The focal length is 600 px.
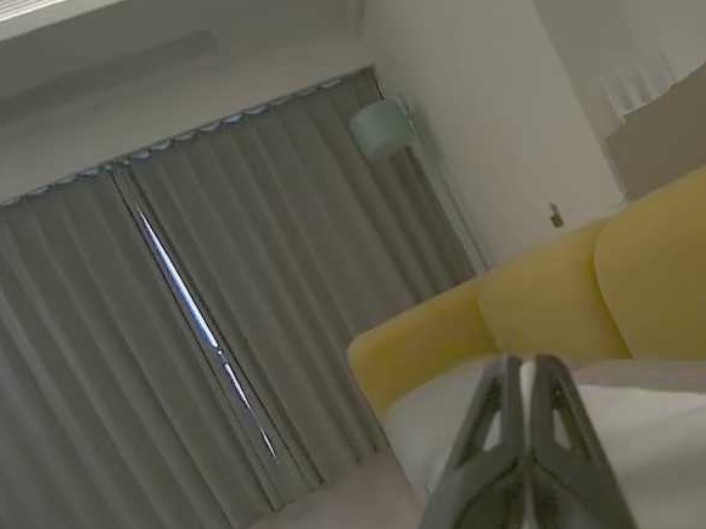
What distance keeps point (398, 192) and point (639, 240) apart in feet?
8.06

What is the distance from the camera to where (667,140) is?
4.575 ft

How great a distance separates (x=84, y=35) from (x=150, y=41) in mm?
289

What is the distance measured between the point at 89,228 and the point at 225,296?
738 millimetres

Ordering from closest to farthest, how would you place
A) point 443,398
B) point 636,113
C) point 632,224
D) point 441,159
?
1. point 632,224
2. point 636,113
3. point 443,398
4. point 441,159

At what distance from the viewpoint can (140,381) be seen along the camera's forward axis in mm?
3414

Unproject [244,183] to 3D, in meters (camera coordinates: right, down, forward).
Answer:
(-0.558, -0.434, 3.562)

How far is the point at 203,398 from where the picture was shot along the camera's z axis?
3401mm

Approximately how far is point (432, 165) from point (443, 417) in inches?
79.48

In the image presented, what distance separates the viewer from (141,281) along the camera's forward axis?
3.48 metres

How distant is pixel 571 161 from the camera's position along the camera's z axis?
6.186 ft

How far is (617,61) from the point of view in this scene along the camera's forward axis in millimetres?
1712

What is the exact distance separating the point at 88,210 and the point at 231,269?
749 millimetres

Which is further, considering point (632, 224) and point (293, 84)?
point (293, 84)

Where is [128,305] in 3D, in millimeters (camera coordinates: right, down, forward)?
(-1119, 227, 3463)

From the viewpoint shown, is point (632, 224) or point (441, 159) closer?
point (632, 224)

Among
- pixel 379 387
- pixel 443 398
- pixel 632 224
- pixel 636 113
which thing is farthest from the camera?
pixel 379 387

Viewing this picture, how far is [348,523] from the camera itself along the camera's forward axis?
237.2cm

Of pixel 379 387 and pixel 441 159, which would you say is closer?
pixel 379 387

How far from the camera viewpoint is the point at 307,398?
3.40m

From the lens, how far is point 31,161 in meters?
3.50

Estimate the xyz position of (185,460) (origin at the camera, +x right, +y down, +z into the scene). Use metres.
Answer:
(-0.856, 1.034, 3.360)

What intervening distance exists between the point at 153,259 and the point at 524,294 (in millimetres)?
2209
